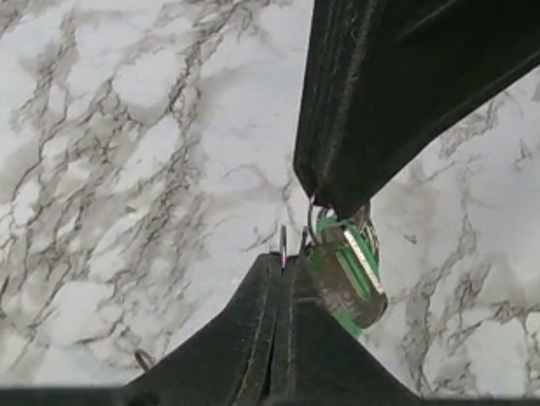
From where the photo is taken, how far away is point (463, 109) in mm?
149

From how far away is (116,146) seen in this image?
1.544 ft

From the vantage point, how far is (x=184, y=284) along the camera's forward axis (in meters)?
0.413

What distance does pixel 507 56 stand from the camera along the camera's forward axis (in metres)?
0.152

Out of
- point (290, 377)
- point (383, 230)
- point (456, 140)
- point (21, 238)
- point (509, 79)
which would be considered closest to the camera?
point (290, 377)

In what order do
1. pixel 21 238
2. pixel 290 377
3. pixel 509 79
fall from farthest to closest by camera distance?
pixel 21 238 → pixel 509 79 → pixel 290 377

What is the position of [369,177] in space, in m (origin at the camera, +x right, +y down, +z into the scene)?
(0.021, -0.005, 0.141)

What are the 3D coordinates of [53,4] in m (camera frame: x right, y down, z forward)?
(-0.172, -0.158, 0.551)

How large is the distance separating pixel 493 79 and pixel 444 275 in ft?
0.994

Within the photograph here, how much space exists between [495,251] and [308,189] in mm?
342

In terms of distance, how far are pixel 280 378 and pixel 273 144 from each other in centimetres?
40.9

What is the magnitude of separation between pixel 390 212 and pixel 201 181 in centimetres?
12.9

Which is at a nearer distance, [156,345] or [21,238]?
[156,345]

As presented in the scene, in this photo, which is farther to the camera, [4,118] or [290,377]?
[4,118]

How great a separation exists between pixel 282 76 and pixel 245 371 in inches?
18.16

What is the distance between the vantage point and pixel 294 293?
0.119 meters

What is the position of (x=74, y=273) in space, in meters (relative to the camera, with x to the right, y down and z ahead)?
(-0.114, 0.041, 0.409)

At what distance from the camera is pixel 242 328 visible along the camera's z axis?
0.332 ft

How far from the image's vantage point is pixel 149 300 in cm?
40.4

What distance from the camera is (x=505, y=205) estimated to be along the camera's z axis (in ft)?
1.564

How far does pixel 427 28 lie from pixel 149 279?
30.2cm

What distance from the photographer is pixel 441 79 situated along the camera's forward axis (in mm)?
147

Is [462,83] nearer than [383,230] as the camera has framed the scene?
Yes
